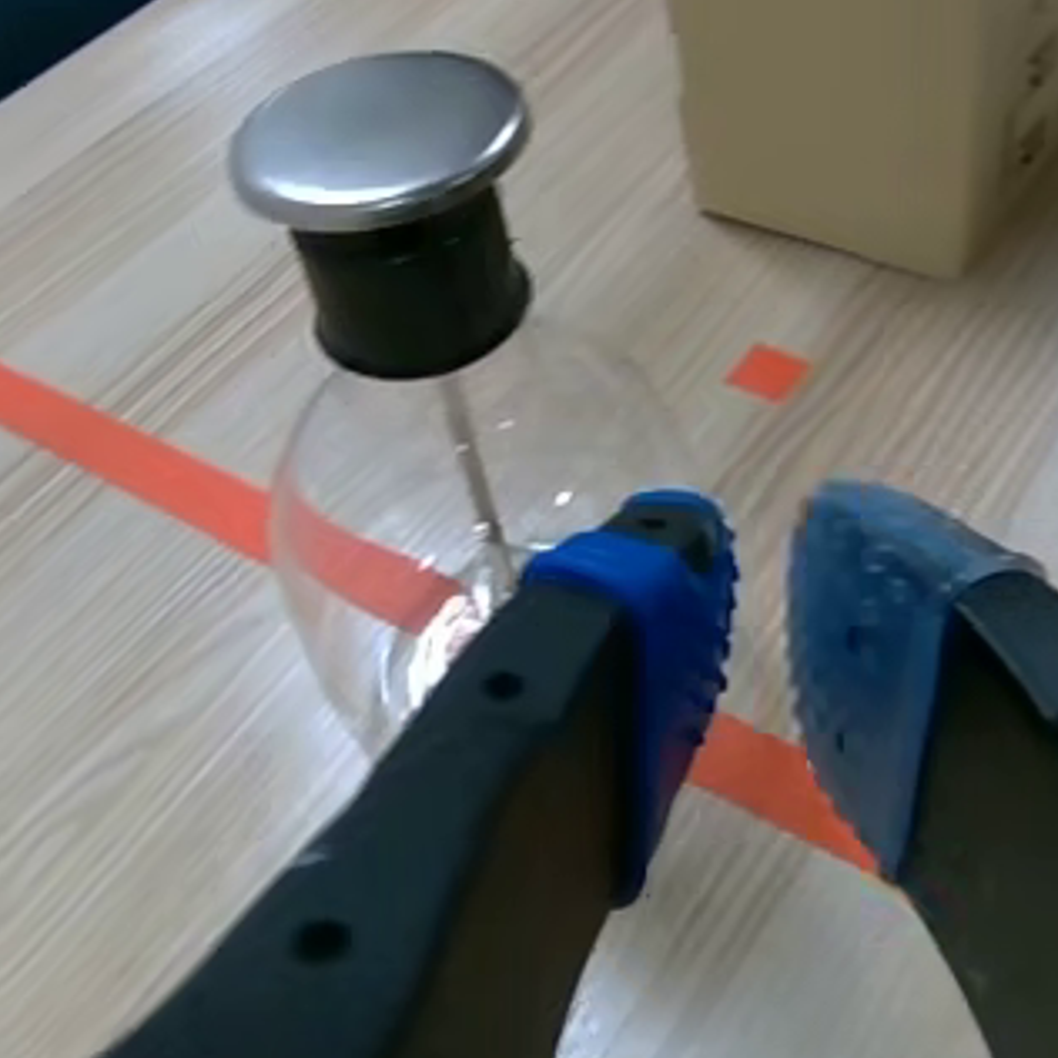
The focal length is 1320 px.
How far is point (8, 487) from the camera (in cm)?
39.4
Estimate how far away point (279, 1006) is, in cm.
6.2
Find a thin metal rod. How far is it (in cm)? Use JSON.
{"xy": [450, 383], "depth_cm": 23.4}
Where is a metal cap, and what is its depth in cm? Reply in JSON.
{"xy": [383, 138], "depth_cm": 21.1}
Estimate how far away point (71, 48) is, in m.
0.612
